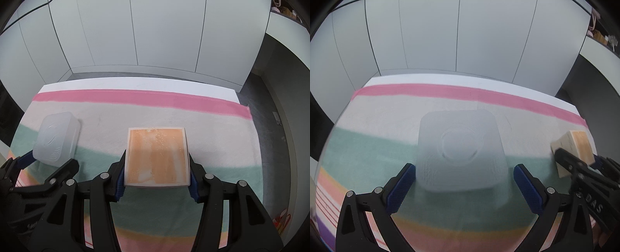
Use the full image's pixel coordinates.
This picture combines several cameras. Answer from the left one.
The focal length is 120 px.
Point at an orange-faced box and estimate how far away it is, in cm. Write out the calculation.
Location: (157, 157)
Edge pixels: (125, 157), (189, 157)
Size in the image = 189 - 125 = 64 px
Physical size: about 4.9 cm
Distance = focal length * physical size / size in the image = 120 * 4.9 / 64 = 9.2 cm
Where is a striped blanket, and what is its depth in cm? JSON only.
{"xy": [213, 136], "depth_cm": 14.4}
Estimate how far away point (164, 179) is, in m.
0.079
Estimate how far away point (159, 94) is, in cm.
18.6
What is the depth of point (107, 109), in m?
0.172
